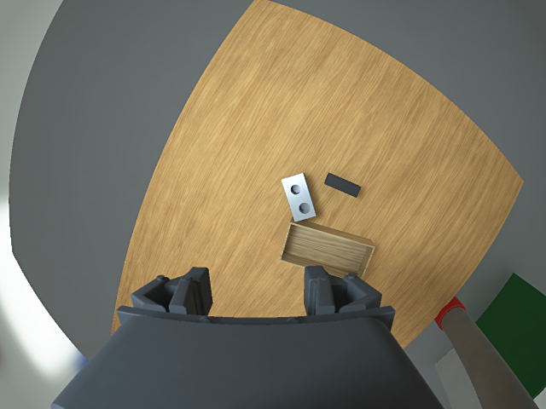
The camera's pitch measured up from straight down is 15 degrees.
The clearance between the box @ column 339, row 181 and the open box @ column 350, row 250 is 8.1 cm.
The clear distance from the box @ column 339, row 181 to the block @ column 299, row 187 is 3.2 cm.
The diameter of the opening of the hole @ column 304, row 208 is 2.1 cm.
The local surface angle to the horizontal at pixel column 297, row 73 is 0 degrees.
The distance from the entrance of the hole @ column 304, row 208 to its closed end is 3.3 cm.
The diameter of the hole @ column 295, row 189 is 1.9 cm.
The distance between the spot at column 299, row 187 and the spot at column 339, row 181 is 8.3 cm.
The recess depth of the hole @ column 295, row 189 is 3.3 cm.
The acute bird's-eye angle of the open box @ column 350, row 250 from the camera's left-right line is 14 degrees.
